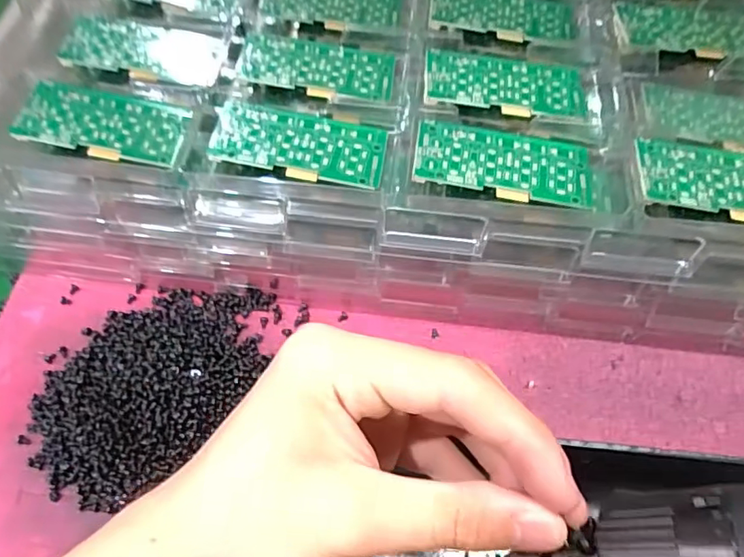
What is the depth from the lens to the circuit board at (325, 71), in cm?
32.9
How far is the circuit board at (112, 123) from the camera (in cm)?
30.1
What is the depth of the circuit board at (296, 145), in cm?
29.5
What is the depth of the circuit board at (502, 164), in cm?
28.8
